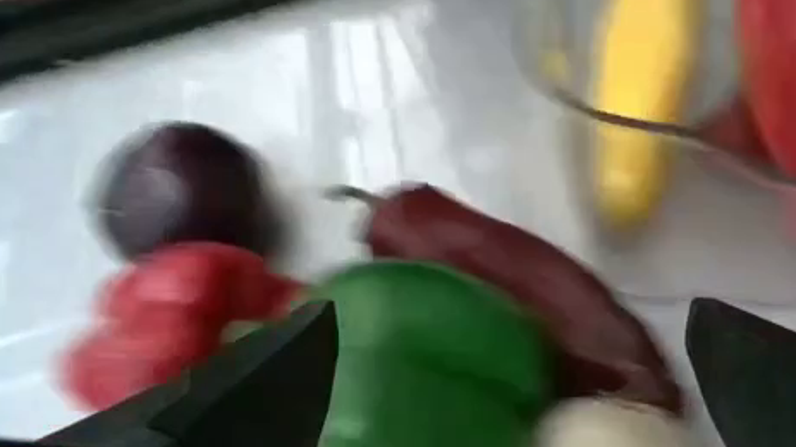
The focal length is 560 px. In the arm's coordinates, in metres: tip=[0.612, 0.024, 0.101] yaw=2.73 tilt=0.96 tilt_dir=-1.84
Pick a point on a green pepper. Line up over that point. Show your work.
Green pepper: at (442, 385)
Where the gripper would land: (530, 389)
Offset right in the picture ≈ -0.020 m
Offset up in the picture ≈ -0.002 m
Picture right, in the arm's axes = (cos(yaw), sin(yaw)) = (cos(2.73), sin(2.73)) = (-0.916, 0.400)
Picture up, in the arm's axes = (-sin(yaw), cos(yaw)) = (-0.400, -0.916)
Move = offset right × picture right + offset up × picture up = -0.020 × (-0.916, 0.400) + (-0.002) × (-0.400, -0.916) = (0.019, -0.006) m
Target = tip + move = (0.612, 0.024) + (0.019, -0.006) = (0.631, 0.018) m
Length of the move = √(0.019² + (-0.006)²) = 0.01992 m
Already lined up (within 0.02 m)? 0.01992 < 0.02, so yes
